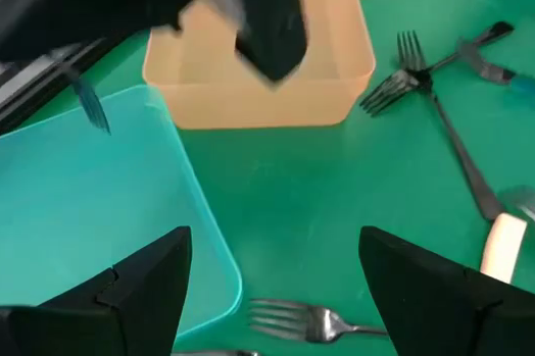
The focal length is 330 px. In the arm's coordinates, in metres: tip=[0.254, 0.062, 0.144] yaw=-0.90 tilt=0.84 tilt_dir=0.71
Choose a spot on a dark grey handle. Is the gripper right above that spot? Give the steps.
Dark grey handle: pixel (490, 207)
Where the gripper would land: (268, 306)
Error right in the image ≈ 0.182 m
Error up in the image ≈ 0.074 m
Image right, in the arm's axes = (cos(yaw), sin(yaw)) = (cos(-0.90), sin(-0.90)) = (0.622, -0.783)
Image up, in the arm's axes = (-sin(yaw), cos(yaw)) = (0.783, 0.622)
Move = error right * image right + error up * image up = 0.182 * (0.622, -0.783) + 0.074 * (0.783, 0.622) = (0.171, -0.096) m
New position = tip + move = (0.254, 0.062) + (0.171, -0.096) = (0.425, -0.034) m
Length of the move = sqrt(0.171^2 + (-0.096)^2) = 0.196 m
Lined up (within 0.02 m)? 0.196 >= 0.02, so no
